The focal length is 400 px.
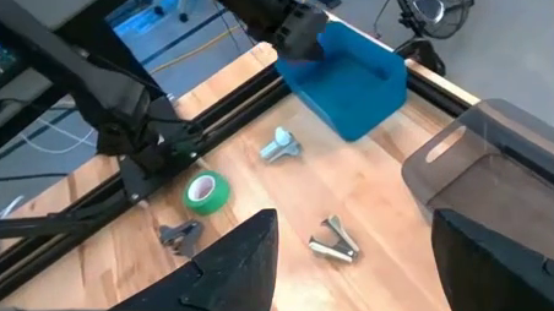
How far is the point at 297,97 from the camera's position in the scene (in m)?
0.650

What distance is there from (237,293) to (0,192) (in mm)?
2843

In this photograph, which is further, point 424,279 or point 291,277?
point 291,277

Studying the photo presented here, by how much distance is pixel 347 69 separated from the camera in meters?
0.645

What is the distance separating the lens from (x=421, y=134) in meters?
0.507

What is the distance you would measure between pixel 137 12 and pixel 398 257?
144.15 inches

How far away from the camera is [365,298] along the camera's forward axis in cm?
40.9

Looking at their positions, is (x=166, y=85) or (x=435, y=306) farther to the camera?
(x=166, y=85)

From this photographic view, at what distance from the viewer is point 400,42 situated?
1914mm

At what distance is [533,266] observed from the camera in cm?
6.7

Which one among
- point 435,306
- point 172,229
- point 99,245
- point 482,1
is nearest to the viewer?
point 435,306

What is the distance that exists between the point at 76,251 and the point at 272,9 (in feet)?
1.583

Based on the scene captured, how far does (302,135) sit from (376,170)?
0.141 meters

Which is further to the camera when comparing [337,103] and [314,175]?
[337,103]

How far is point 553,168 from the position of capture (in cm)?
37.7

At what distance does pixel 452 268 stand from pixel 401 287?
0.342 meters

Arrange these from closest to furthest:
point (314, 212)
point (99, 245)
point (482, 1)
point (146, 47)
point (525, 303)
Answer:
point (525, 303) → point (314, 212) → point (99, 245) → point (482, 1) → point (146, 47)

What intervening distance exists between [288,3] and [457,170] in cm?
27.0

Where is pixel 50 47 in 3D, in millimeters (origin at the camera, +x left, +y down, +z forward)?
(265, -128, 504)

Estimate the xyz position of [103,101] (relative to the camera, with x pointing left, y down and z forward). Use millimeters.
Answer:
(218, -69, 536)

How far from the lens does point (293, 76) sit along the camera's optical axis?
0.654 m

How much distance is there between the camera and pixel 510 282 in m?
0.066

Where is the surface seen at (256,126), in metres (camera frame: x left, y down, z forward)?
(0.030, -0.046, 0.653)
